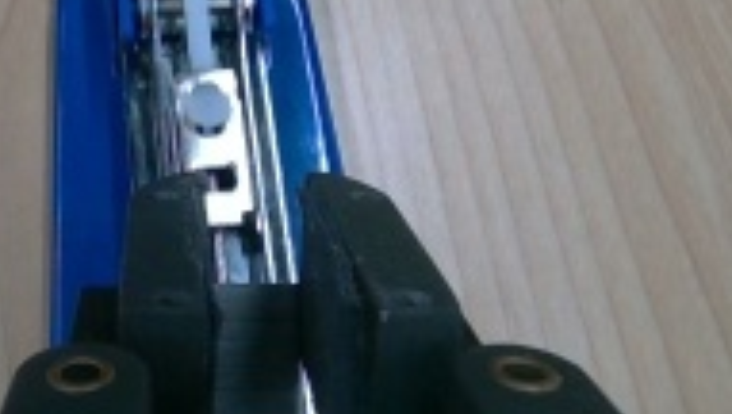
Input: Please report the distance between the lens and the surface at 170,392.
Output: About 7.6 cm from the camera.
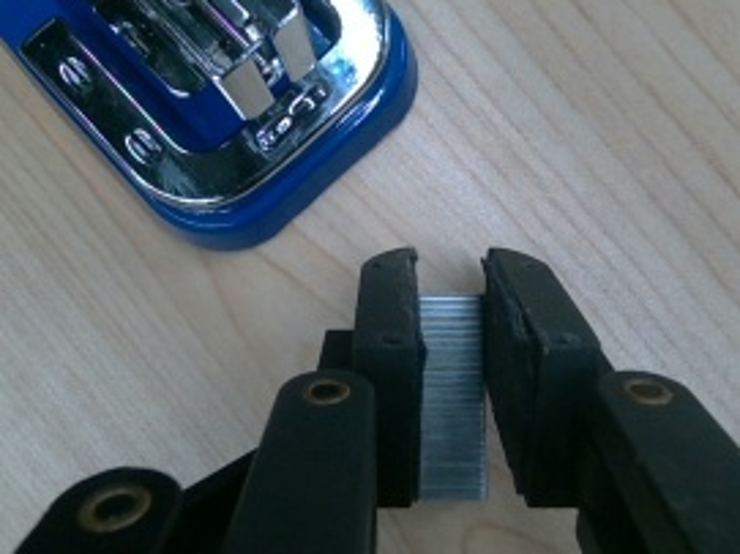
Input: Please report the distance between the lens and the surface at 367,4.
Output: About 10.4 cm from the camera.
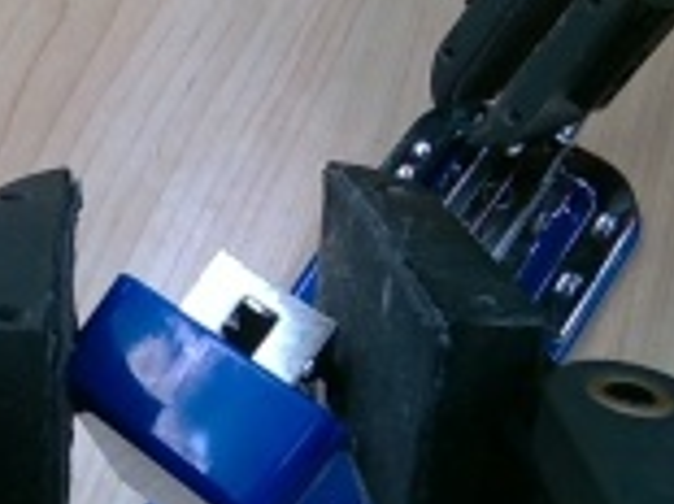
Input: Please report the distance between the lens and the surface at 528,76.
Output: About 20.3 cm from the camera.
